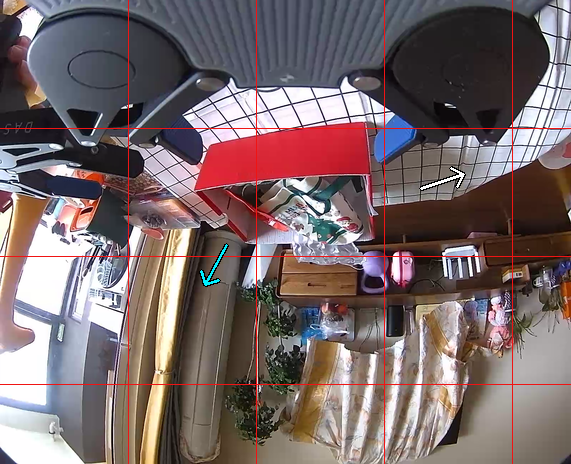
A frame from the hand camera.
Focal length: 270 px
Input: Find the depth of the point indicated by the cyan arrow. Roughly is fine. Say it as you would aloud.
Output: one hundred eighty-two centimetres
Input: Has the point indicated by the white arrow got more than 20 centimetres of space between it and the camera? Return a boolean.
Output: true
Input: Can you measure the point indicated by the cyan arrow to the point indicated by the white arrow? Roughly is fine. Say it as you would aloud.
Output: one hundred seventy-five centimetres
